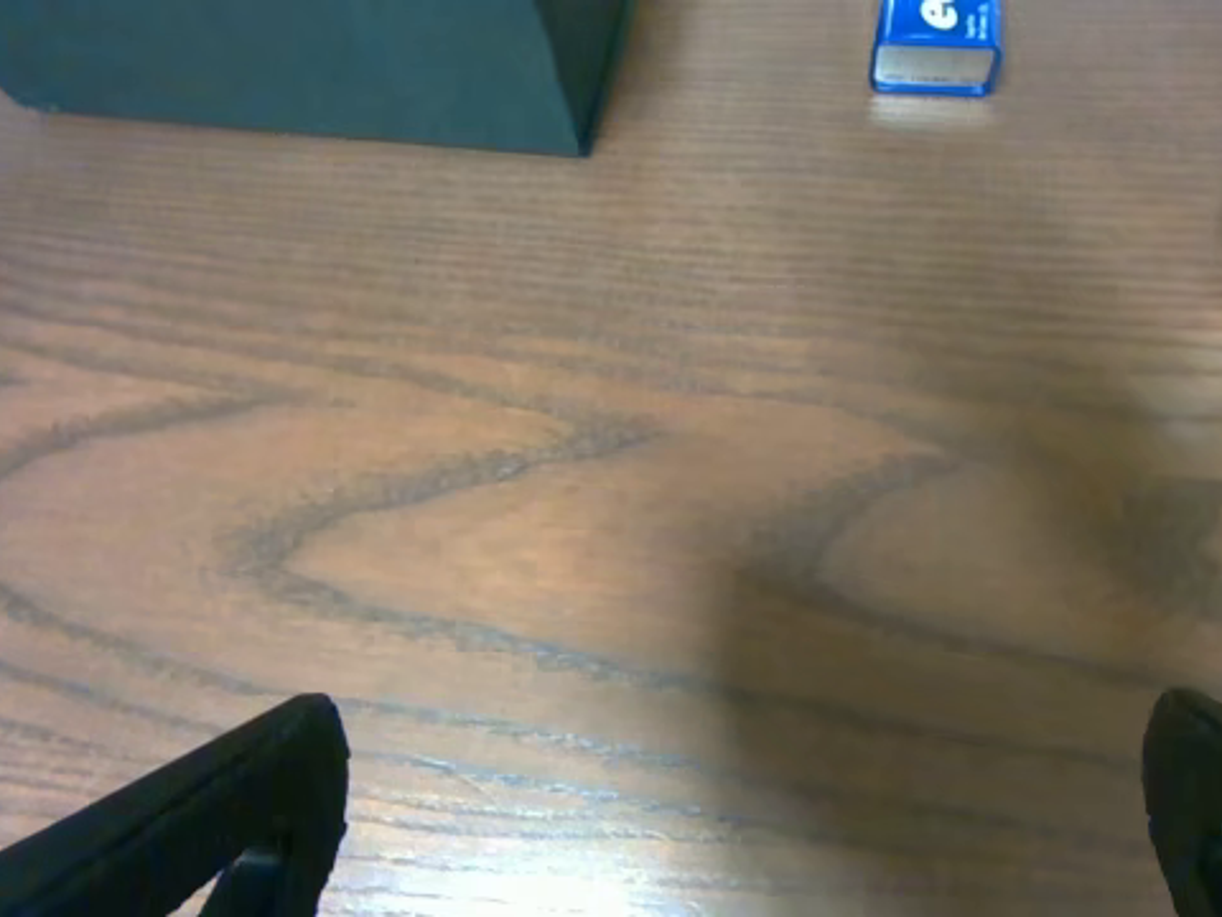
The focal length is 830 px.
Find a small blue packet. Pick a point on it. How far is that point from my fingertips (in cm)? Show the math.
Where the fingertips would meet: at (731, 758), depth ≈ 9.5 cm
Small blue packet: at (935, 54), depth ≈ 25.1 cm
Ahead = object depth − fingertip depth = 25.1 − 9.5 = 15.6 cm
Right of the fingertips ≈ 6.2 cm
Down from the fingertips ≈ -15.7 cm
Total distance = √(ahead² + right² + down²) = √(15.6² + 6.2² + (-15.7)²) = 23.0 cm
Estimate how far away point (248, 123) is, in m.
0.26
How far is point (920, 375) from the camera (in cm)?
22.8
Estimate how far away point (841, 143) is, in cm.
26.1
